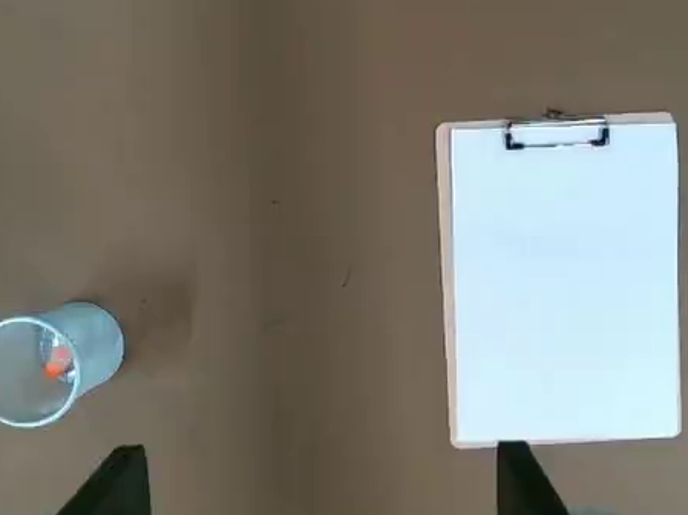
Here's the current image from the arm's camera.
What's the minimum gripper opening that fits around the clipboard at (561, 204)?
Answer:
Roughly 22.3 centimeters
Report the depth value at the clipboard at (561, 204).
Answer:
Roughly 56.1 centimeters
